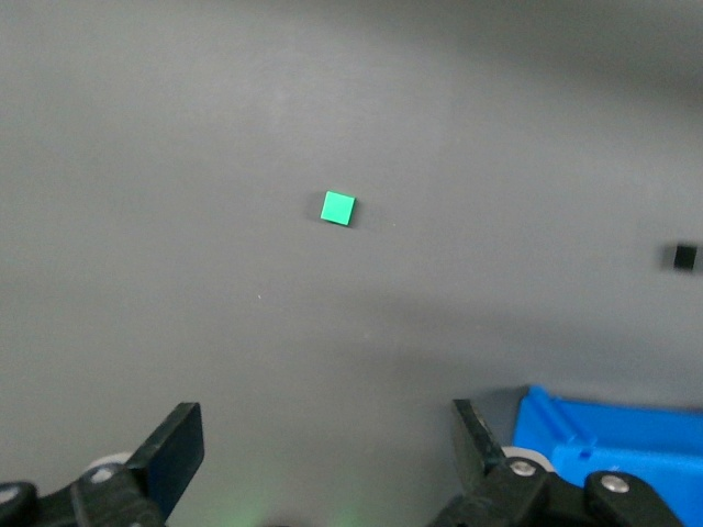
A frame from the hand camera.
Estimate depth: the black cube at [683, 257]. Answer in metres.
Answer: 0.559 m
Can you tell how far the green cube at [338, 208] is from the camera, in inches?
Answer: 21.1 in
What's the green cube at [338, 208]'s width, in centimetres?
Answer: 4.0 cm
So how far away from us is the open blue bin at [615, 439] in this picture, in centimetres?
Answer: 50.8 cm
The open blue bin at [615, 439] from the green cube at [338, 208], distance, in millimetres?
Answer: 439 mm
